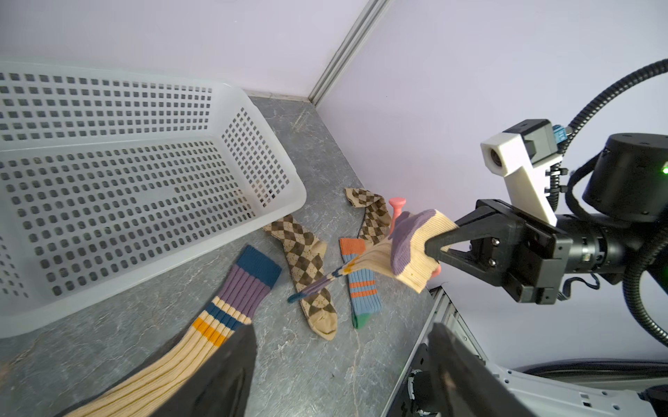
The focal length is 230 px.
Prompt: What's the distance from the claw tips to the dark-brown argyle sock @ <304, 248>? I need it in centimetres. Digits only.
Response: 38.4

Prompt: What's the distance from the claw tips to the basket @ <147, 167>? I need it in centimetres. Digits only.
Response: 41.6

